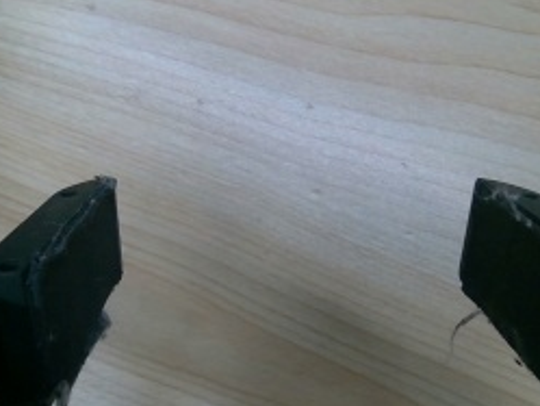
If you measured from the camera, would the spot at [454, 359] or the spot at [538, 320] be closer?
(1) the spot at [538, 320] (2) the spot at [454, 359]
1

Quick check: how far is the spot at [337, 179] from the spot at [538, 320]?
(1) 7 cm (2) 11 cm
1

Depth to the spot at [79, 59], please.
(1) 14 cm (2) 29 cm (3) 41 cm (4) 20 cm
1

Guess how far the spot at [270, 22] is from the lens.
(1) 9 cm (2) 3 cm (3) 5 cm (4) 15 cm
4

Need the farther of the spot at [302, 333] and the spot at [478, 24] from the camera.
(1) the spot at [302, 333] (2) the spot at [478, 24]
2

If I'm looking through this camera, how far away is the spot at [337, 179]?
(1) 7 cm (2) 14 cm (3) 26 cm
2

